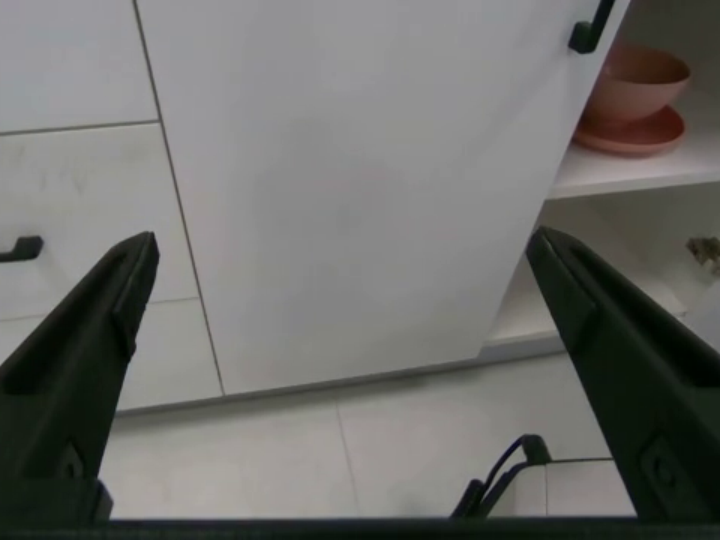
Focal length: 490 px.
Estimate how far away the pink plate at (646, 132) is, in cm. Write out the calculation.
True size: about 13.6 cm
Opposite edges: (578, 143), (684, 127)
Apparent size = sqrt((684 - 578)^2 + (143 - 127)^2) = 107 px
Depth = focal length * true size / apparent size = 490 * 13.6 / 107 = 62.3 cm
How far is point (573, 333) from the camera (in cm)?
10.5
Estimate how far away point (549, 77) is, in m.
0.424
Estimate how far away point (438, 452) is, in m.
0.740
